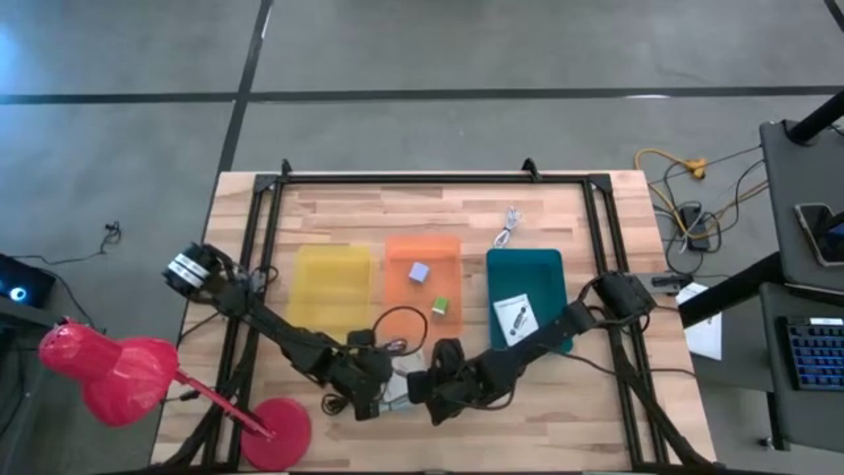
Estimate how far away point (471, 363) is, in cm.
76.6
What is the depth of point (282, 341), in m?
0.718
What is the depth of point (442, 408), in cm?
74.2
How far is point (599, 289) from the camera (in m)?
0.699
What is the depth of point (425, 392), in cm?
84.2
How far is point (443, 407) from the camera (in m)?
0.738
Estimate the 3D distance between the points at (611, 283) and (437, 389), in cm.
35.2
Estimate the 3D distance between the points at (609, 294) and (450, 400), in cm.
32.2
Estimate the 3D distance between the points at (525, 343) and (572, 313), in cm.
9.8
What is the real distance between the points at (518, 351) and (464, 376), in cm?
11.7
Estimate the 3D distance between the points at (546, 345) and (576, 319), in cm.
6.7
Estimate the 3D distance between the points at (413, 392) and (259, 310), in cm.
34.7
